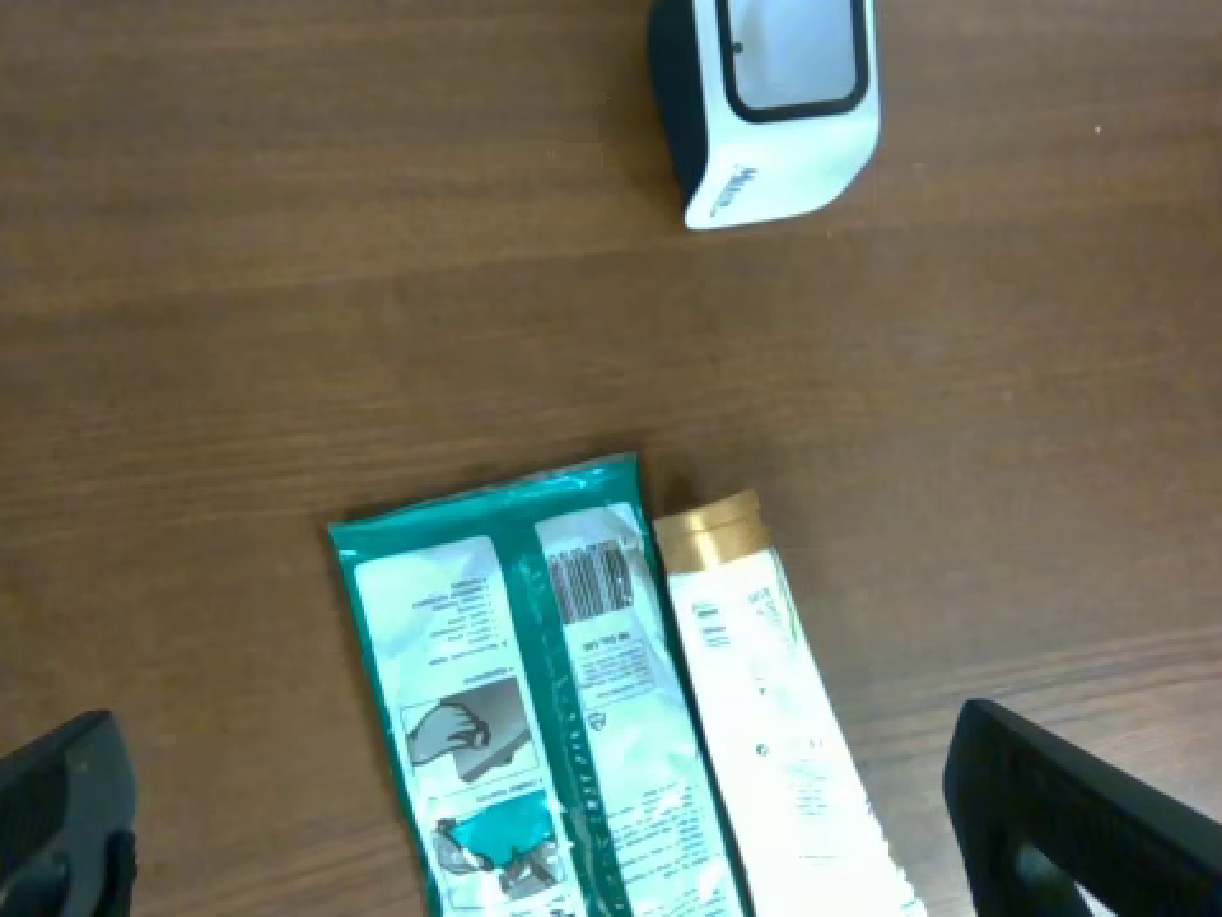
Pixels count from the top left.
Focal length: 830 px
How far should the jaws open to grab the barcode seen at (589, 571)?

approx. 0.034 m

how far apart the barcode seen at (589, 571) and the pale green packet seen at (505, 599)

approx. 0.040 m

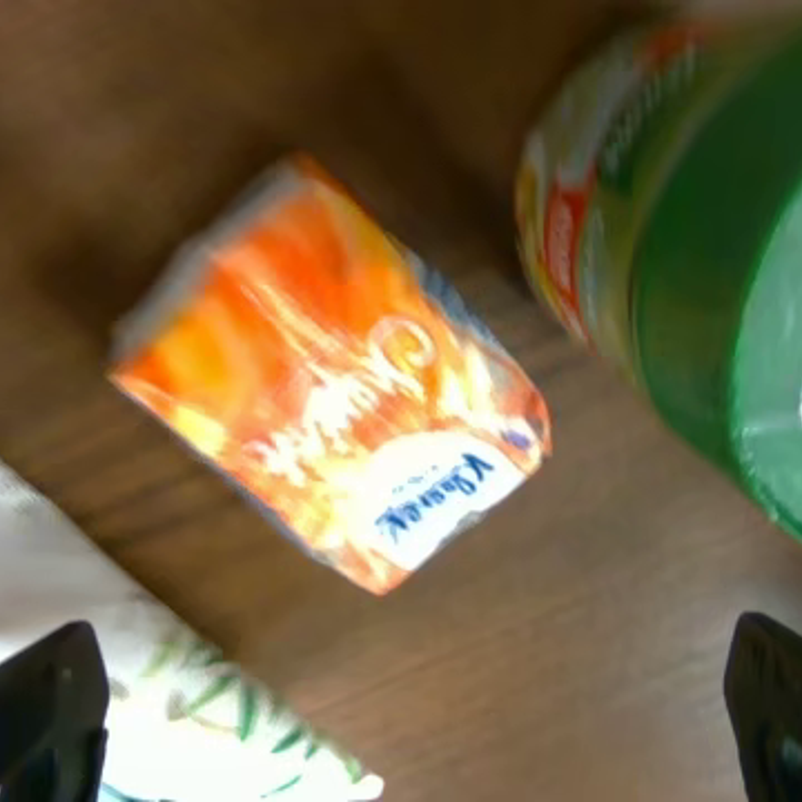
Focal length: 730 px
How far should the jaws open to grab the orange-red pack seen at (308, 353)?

approx. 0.055 m

